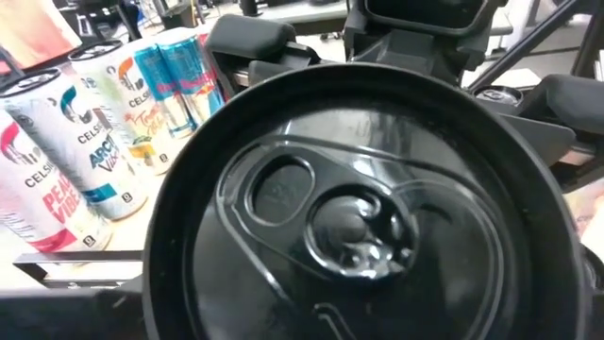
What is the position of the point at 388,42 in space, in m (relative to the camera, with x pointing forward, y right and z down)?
(0.134, 0.037, -0.057)

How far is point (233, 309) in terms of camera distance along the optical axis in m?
0.061

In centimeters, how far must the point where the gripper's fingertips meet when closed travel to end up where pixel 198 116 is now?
37.5

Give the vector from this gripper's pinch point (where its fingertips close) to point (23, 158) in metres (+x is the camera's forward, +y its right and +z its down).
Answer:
(0.129, -0.232, -0.031)

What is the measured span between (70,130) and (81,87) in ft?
0.153

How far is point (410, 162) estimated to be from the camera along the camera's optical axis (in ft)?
0.227

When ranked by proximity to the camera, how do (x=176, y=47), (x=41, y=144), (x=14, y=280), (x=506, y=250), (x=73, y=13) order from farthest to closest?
(x=73, y=13), (x=176, y=47), (x=14, y=280), (x=41, y=144), (x=506, y=250)

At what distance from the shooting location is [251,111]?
0.252 feet

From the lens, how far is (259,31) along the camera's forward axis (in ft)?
0.449

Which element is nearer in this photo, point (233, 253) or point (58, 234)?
point (233, 253)

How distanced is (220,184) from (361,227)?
34 mm

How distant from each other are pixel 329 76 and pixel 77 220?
30.5 cm

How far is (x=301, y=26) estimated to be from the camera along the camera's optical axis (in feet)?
3.001

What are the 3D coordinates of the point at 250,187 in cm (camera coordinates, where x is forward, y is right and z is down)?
(7.0, -1.2, 0.3)

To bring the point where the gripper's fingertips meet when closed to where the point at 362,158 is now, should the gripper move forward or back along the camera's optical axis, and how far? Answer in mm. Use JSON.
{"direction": "back", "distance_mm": 39}

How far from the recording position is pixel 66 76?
0.274m

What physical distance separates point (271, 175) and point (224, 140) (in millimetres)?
15

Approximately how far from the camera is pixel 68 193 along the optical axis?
274 millimetres

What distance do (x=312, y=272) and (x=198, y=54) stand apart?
1.303 ft

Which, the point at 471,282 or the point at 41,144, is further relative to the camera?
the point at 41,144

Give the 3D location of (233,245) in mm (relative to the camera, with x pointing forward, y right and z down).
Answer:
(67, -16, 16)

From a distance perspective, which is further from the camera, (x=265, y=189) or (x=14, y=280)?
(x=14, y=280)

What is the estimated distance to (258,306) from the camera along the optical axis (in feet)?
0.200

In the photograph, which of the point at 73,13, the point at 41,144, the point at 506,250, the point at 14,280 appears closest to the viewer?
the point at 506,250

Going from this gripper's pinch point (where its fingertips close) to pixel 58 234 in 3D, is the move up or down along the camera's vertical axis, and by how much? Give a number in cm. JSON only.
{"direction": "down", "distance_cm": 3.6}

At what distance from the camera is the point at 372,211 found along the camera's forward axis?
65 millimetres
